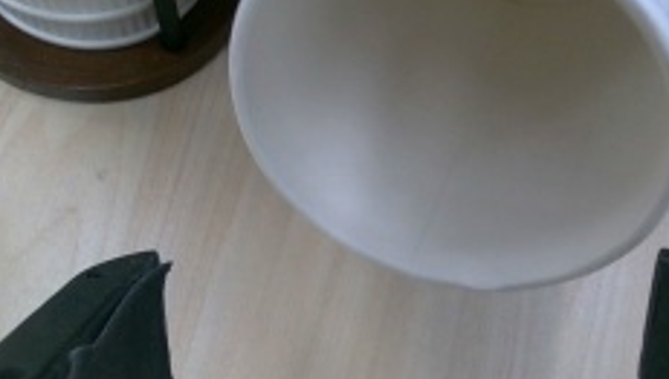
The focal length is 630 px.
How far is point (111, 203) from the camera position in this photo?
0.203 meters

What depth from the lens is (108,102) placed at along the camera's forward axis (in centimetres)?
21.4

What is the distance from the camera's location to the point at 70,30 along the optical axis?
19.8cm

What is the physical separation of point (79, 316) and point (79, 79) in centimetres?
14.9

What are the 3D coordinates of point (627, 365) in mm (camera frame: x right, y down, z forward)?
(101, 61, 209)

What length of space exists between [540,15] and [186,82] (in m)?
0.127

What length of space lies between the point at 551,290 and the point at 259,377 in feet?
0.341

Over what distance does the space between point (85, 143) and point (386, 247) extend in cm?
12.9

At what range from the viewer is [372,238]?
0.123 metres

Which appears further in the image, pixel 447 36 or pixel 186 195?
pixel 186 195

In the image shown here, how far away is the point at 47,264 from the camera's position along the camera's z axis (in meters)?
0.195

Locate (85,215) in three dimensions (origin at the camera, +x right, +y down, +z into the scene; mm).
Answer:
(-79, 9, 201)

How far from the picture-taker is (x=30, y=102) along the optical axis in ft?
0.692

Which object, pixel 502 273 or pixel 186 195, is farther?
pixel 186 195

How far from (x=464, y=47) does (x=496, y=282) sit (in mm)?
51

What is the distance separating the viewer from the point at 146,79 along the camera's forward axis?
0.208 m

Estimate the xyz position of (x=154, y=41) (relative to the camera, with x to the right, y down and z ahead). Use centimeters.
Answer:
(-5.8, -4.8, 21.1)

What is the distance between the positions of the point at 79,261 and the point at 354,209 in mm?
112

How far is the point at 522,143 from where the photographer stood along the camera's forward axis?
4.99 inches

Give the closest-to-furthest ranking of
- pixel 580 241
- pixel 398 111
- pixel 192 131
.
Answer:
pixel 580 241 → pixel 398 111 → pixel 192 131

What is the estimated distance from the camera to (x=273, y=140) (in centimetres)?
11.4

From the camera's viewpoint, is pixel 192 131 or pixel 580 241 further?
pixel 192 131

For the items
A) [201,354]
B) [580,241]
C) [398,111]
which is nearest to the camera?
[580,241]
